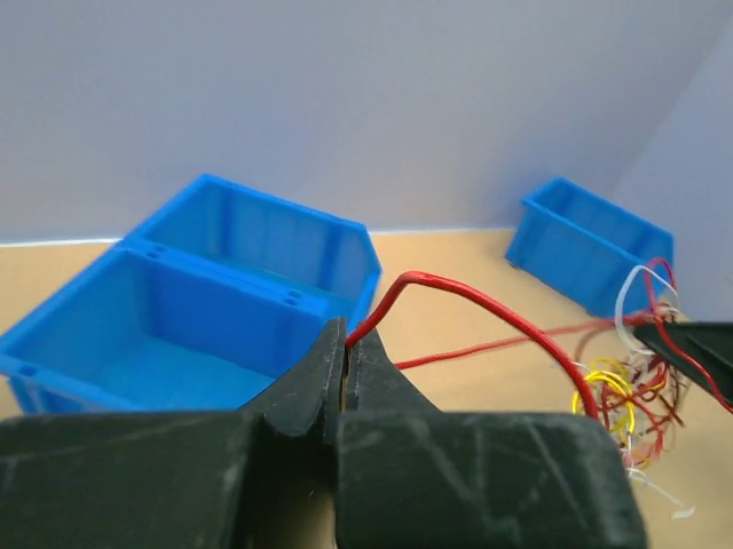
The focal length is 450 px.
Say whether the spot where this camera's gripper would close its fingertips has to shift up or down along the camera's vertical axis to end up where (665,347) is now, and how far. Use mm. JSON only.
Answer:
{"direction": "down", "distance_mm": 35}

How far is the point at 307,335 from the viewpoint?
16.41 inches

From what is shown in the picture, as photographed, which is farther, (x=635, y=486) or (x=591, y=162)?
(x=591, y=162)

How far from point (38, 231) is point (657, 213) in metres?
0.95

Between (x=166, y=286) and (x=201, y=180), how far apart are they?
0.498ft

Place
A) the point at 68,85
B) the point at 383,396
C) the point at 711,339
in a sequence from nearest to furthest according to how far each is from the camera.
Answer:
the point at 383,396
the point at 711,339
the point at 68,85

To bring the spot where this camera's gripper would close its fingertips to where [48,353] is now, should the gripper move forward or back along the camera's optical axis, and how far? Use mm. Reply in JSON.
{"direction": "forward", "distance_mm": 196}

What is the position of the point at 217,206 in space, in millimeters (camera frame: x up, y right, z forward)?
(90, -183, 537)

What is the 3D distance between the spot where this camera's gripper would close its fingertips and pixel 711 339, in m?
0.32

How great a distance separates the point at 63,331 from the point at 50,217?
25.1 cm

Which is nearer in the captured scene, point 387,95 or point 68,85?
point 68,85

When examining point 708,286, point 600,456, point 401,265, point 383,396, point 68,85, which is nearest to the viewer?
point 600,456

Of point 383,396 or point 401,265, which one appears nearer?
point 383,396

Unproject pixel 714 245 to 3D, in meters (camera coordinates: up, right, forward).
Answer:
(0.057, 0.551, 0.710)

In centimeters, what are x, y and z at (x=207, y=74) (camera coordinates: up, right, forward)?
(22.4, -17.6, 48.3)

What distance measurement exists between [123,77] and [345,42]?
240 mm

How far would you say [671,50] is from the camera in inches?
26.50

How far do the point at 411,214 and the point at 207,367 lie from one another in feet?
1.33

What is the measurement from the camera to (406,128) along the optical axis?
611 mm

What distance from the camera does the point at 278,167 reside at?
58.7 cm

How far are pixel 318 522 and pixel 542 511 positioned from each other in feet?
0.16

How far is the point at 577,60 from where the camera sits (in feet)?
2.06

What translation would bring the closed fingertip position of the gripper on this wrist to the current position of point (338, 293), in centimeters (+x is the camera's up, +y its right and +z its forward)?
(0.0, -3.4, 42.7)

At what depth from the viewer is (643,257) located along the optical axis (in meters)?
0.72

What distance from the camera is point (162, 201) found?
56.6 centimetres

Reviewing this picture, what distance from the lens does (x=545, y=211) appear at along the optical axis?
2.144 ft

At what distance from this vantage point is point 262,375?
1.524 feet
